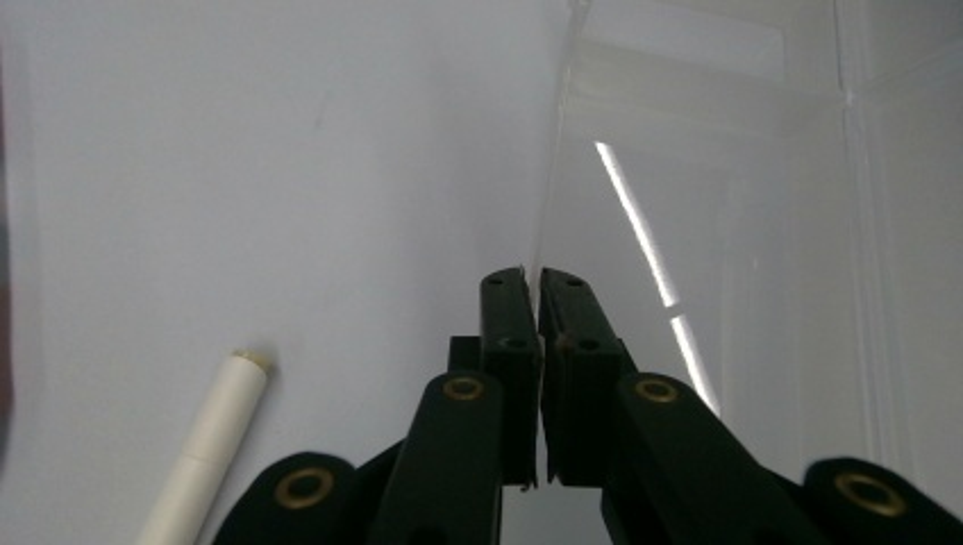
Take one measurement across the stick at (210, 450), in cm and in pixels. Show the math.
Real size ≈ 1.3 cm
Opposite edges: (187, 439), (232, 461)
Size in the image = √((232 - 187)² + (461 - 439)²) = 50 px
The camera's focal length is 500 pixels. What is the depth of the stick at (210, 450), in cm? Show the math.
Depth = focal length · real size / size in the image = 500 · 1.3 / 50 = 13.0 cm
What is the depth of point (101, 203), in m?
0.15
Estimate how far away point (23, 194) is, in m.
0.15
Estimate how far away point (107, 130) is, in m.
0.16
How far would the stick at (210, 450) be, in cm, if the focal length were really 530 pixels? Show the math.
Depth = focal length · real size / size in the image = 530 · 1.3 / 50 = 13.8 cm
